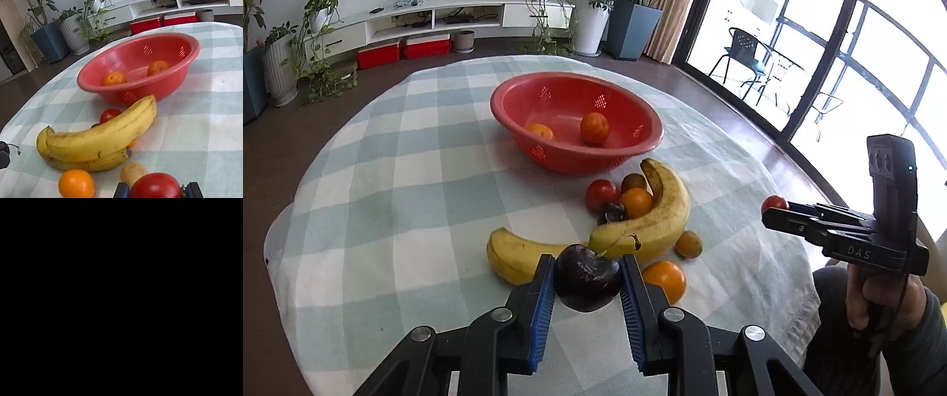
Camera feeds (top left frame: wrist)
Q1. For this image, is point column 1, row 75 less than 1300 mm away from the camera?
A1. No

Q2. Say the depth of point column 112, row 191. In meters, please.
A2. Roughly 0.187 m from the viewpoint.

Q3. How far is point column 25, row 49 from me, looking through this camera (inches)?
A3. It's roughly 110.8 in from the lens.

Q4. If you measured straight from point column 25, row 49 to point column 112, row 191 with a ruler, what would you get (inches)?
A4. Roughly 124.7 in.

